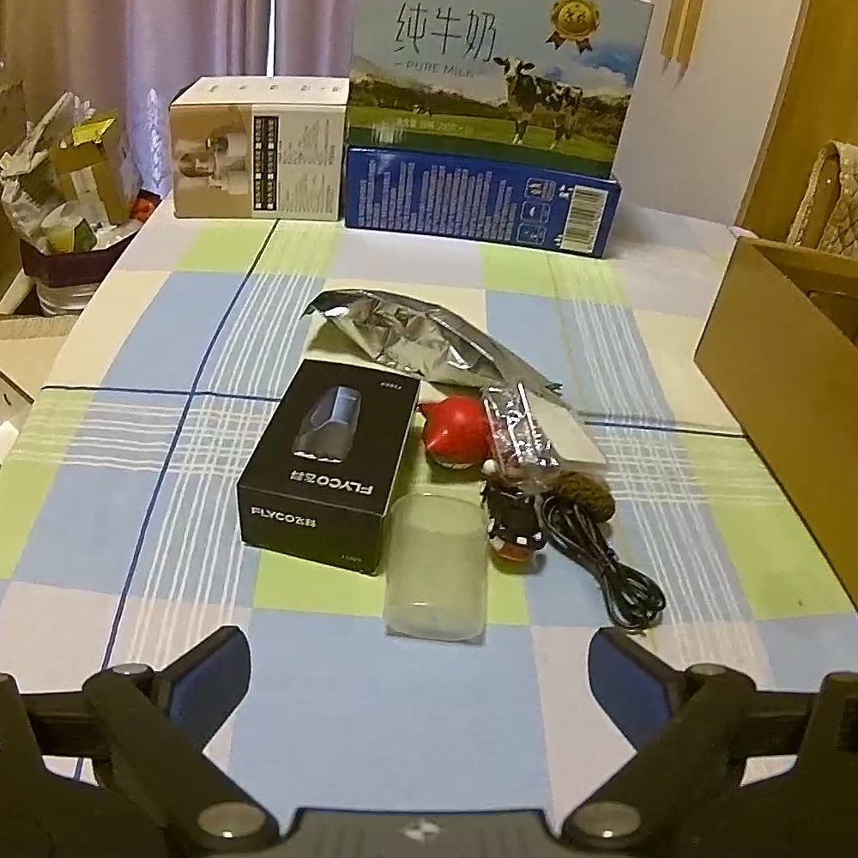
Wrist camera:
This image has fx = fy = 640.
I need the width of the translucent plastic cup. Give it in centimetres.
5.4 centimetres.
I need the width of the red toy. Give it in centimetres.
3.9 centimetres.
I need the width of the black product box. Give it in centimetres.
7.9 centimetres.
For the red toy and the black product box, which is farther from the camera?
The red toy.
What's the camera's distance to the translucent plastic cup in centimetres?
34.1 centimetres.
